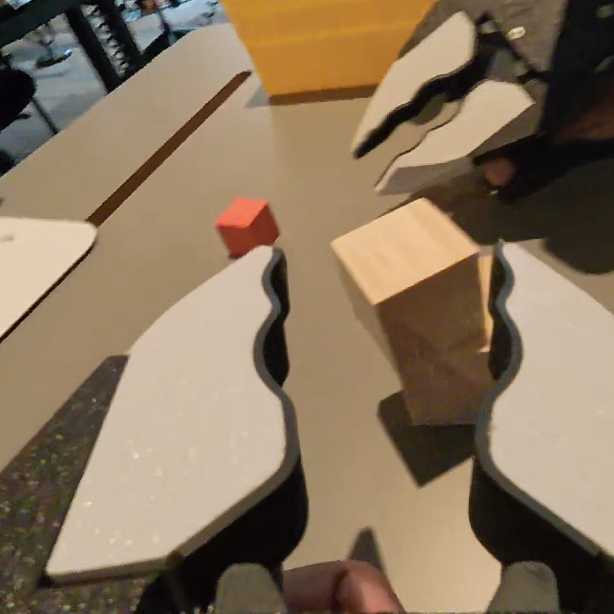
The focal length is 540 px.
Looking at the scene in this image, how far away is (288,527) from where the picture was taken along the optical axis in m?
0.076

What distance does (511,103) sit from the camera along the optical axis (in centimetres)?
25.5

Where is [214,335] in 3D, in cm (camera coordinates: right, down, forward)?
(-1.6, 0.5, 10.0)

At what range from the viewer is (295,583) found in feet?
0.639

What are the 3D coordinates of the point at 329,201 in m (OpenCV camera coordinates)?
(0.018, -0.074, 0.371)

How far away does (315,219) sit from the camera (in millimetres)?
361

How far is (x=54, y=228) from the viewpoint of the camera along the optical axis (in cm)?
44.8

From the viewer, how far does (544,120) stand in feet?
0.815

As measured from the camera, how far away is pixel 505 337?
3.83 inches

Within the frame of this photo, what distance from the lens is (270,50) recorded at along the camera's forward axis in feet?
1.577

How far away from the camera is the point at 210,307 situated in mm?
108

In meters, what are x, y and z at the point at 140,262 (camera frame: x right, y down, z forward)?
(-0.109, -0.032, 0.387)
